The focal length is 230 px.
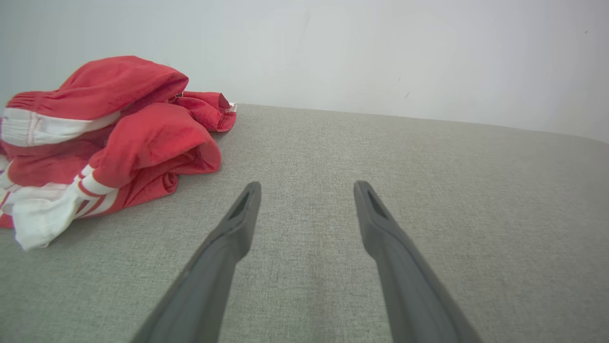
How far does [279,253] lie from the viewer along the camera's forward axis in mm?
185

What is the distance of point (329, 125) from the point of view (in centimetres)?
36.9

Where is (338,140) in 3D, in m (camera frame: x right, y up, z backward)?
(0.045, 0.061, -0.324)

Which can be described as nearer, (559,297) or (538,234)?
(559,297)

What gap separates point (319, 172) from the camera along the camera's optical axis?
0.858ft

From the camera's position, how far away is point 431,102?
613mm

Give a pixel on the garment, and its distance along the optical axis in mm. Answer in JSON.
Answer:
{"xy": [110, 143], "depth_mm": 157}

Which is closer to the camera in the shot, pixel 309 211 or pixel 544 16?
pixel 309 211

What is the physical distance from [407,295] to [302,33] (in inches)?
23.63

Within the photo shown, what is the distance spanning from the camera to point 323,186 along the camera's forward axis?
245 mm

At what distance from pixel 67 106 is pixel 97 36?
22.37 inches

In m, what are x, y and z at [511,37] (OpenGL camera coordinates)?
(0.491, 0.350, -0.518)

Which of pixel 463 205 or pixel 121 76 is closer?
pixel 121 76

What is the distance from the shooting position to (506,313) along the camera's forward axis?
0.546 ft

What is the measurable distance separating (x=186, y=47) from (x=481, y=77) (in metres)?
0.742

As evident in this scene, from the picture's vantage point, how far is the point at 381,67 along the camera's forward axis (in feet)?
1.860

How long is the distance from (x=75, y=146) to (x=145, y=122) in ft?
0.200

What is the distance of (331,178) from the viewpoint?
25.5cm
